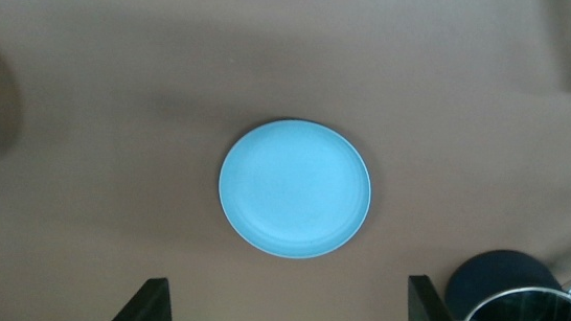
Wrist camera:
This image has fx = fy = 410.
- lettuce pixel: not in view
